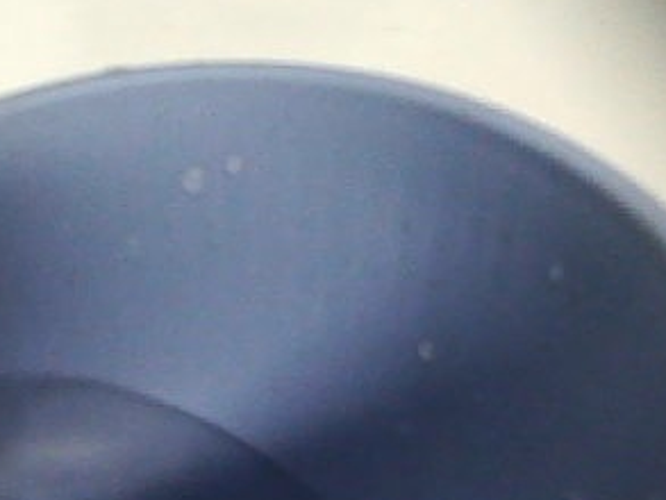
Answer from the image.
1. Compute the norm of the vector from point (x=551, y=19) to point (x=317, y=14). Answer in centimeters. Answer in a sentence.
A straight line from point (x=551, y=19) to point (x=317, y=14) would be 7.8cm long.
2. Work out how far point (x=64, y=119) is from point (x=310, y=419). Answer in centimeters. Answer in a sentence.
The 3D distance between point (x=64, y=119) and point (x=310, y=419) comes to 4.9cm.
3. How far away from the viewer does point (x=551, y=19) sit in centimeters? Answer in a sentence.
Along the camera's viewing axis, point (x=551, y=19) is 34.8cm out.
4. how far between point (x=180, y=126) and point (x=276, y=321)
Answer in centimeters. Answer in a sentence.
Point (x=276, y=321) lies at a distance from point (x=180, y=126) of about 2.8cm.
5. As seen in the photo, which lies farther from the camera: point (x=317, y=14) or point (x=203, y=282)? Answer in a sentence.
Between point (x=317, y=14) and point (x=203, y=282), the more distant from the lens is point (x=317, y=14).
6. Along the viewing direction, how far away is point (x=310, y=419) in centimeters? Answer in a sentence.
Looking through the camera, point (x=310, y=419) is about 14.4cm away.
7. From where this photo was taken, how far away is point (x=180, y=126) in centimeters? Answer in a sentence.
In this image, the depth of point (x=180, y=126) is roughly 13.5cm.
